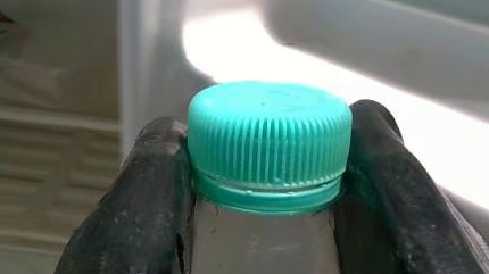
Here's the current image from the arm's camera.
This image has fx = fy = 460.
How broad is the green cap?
27mm
